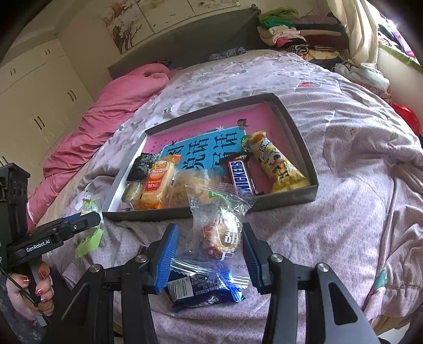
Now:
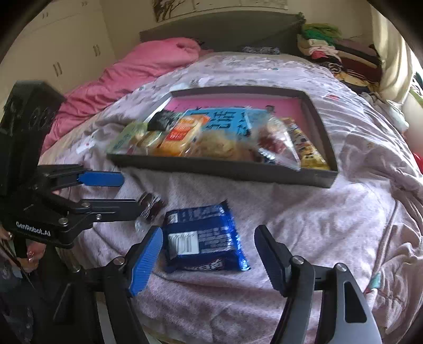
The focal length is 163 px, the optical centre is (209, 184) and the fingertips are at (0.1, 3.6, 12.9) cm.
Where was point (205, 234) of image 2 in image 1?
[197, 277]
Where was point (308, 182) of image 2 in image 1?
[288, 202]
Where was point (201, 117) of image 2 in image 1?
[172, 157]
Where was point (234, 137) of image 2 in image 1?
[210, 170]
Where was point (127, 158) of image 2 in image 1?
[118, 214]
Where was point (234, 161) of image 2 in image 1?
[207, 203]
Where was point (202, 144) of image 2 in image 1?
[177, 188]
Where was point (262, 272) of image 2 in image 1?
[256, 300]
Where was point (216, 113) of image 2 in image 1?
[190, 144]
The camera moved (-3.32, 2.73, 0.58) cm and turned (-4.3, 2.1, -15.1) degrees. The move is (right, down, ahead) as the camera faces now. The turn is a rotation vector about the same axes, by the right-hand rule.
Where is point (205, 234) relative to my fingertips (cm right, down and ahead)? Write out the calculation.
Match in image 1: (197, 277)
Lens distortion: too large to triangulate
Depth by eye ≈ 12.9 cm
Right of the camera = (x − centre x) × depth ÷ focal length = (205 − 209) × 12.9 ÷ 163 = -0.3 cm
Down from the camera = (y − centre y) × depth ÷ focal length = (234 − 184) × 12.9 ÷ 163 = 4.0 cm
From the fingertips = (right, down, depth) − fingertips = (-0.3, 4.0, 12.9) − (0.1, 3.6, 12.9) = (-0.4, 0.4, 0.0) cm
If I closed now, would that point be between the fingertips? yes
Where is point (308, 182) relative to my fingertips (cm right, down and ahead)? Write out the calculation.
Match in image 1: (288, 202)
Lens distortion: too large to triangulate
Depth by eye ≈ 13.8 cm
Right of the camera ≈ 9.7 cm
Down from the camera ≈ -0.3 cm
From the fingertips = (right, down, depth) − fingertips = (9.7, -0.3, 13.8) − (0.1, 3.6, 12.9) = (9.6, -3.9, 0.9) cm
If I closed now, would that point be between the fingertips? no
